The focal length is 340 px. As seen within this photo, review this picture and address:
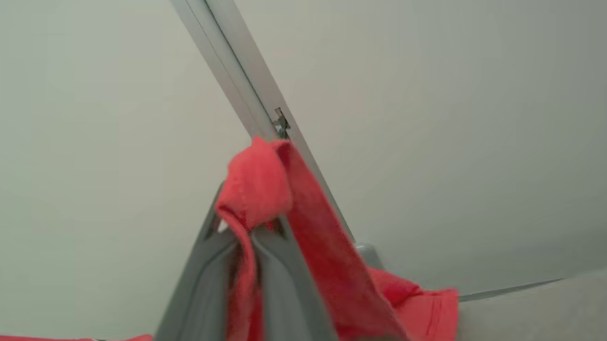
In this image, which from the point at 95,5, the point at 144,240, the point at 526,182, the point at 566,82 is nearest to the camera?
the point at 95,5

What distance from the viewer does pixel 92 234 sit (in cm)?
57.0

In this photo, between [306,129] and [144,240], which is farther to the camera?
[144,240]

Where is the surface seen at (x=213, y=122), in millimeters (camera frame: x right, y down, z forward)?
(-127, -69, 465)

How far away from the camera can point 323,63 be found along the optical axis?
42.7cm

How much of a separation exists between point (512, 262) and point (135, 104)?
62.2 cm

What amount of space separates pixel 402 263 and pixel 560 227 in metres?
0.225

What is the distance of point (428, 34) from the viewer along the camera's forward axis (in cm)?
41.1

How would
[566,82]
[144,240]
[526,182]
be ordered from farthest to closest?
[144,240] → [526,182] → [566,82]

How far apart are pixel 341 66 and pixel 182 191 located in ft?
0.993

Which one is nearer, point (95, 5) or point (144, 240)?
point (95, 5)

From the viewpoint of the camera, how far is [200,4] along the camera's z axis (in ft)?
1.294

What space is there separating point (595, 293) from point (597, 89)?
0.918 ft

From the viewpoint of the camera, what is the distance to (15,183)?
52.2 centimetres

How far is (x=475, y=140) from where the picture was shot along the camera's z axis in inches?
18.59

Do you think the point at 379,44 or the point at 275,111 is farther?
the point at 275,111

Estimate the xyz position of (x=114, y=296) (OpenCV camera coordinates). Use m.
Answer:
(-0.393, 0.264, 0.646)

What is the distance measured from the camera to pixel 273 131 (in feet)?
1.555

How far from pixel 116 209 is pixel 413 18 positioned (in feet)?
1.724

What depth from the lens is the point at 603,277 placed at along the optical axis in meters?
0.287

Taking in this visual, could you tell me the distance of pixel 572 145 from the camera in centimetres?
47.2

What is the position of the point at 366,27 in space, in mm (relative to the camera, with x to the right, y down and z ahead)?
(72, -167, 407)

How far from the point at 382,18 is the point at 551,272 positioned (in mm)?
478
